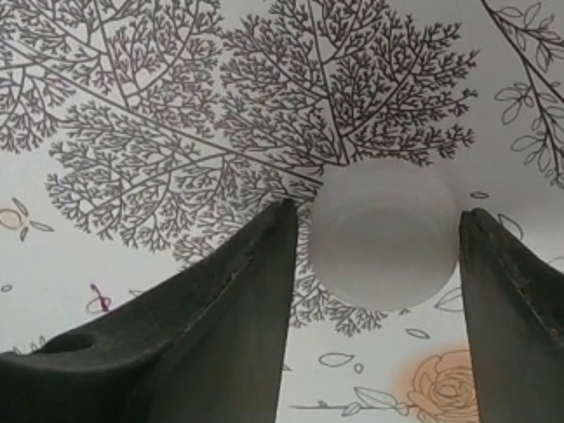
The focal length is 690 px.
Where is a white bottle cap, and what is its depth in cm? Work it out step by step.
Position in the image: (385, 216)
Endpoints: (380, 308), (387, 161)
Size in pixels = √((387 − 380)² + (308 − 161)²) = 147 px
Physical size ≈ 3.2 cm
Distance = focal length × physical size ÷ size in pixels = 690 × 3.2 ÷ 147 = 15.0 cm
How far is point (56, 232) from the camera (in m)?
0.156
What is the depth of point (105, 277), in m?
0.162
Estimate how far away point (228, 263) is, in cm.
10.5
